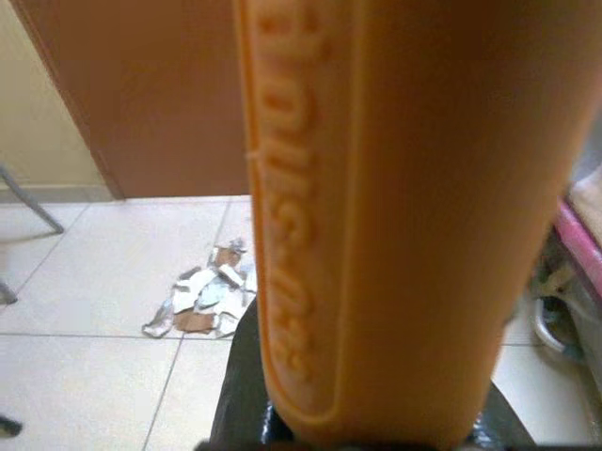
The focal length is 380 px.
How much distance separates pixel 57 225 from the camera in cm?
127.2

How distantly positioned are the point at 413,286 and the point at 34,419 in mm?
1072

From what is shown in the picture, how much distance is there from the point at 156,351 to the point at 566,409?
907 mm

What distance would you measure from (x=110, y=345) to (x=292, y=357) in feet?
3.430

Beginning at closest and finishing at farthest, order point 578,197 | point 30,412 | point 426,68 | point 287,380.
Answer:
point 426,68 → point 287,380 → point 578,197 → point 30,412

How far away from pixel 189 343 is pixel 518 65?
0.992 m

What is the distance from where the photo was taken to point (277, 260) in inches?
2.27

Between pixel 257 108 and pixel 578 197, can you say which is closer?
pixel 257 108

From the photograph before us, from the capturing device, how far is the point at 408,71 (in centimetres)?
3.9

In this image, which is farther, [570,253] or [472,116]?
[570,253]

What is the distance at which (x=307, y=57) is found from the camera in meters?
0.043

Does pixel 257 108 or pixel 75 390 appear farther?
pixel 75 390

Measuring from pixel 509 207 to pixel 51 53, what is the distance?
1363mm

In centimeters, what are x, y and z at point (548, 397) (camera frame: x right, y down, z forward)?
(50.7, 36.7, 78.6)

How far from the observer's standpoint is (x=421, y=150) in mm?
41

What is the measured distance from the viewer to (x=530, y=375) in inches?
32.24

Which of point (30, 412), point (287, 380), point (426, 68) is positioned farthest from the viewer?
point (30, 412)

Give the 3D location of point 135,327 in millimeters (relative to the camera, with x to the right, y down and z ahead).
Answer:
(-436, 272, 976)

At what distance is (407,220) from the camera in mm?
45

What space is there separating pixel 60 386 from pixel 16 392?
0.330 feet

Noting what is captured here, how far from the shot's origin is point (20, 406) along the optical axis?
84.8cm

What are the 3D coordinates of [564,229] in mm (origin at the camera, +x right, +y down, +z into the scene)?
(477, 14, 694)

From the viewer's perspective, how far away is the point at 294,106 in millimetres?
46
